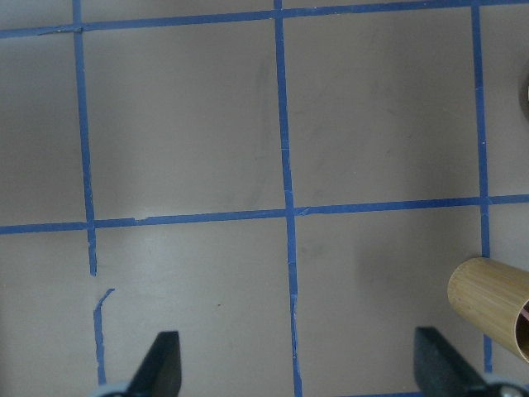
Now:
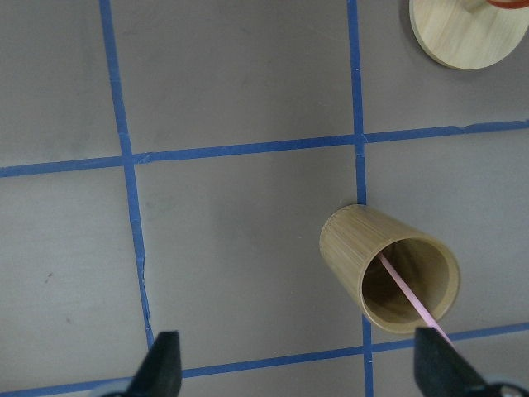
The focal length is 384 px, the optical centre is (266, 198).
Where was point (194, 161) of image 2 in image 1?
[343, 215]
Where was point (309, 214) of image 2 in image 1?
[439, 264]
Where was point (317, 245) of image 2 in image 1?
[445, 291]
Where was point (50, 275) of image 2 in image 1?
[220, 304]
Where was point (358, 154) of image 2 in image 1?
[483, 213]
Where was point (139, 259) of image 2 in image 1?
[292, 295]
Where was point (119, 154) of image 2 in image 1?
[283, 207]
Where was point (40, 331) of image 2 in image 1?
[205, 353]
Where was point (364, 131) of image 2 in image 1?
[489, 194]
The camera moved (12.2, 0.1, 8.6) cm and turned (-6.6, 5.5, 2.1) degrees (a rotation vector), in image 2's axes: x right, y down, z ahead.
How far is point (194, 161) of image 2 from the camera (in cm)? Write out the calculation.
In image 1: (343, 215)
Lens distortion: small
Without the rotation = (343, 215) rotated by (6.6, -5.5, -2.1) degrees = (305, 169)
Shift in x = 305 - 194 = 111 px
Pixels from centre = 305 - 266 = 39 px
Depth = (focal length × move right - pixels from centre × move ahead) / shift = (384 × 12.2 - 39 × 8.6) / 111 = (4684.8 - 335.4) / 111 = 4349.4 / 111 = 39.2 cm
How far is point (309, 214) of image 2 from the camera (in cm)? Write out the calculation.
In image 1: (439, 264)
Lens distortion: small
Without the rotation = (439, 264) rotated by (6.6, -5.5, -2.1) degrees = (396, 212)
Shift in x = 396 - 309 = 87 px
Pixels from centre = 396 - 266 = 130 px
Depth = (focal length × move right - pixels from centre × move ahead) / shift = (384 × 12.2 - 130 × 8.6) / 87 = (4684.8 - 1118) / 87 = 3566.8 / 87 = 41.0 cm
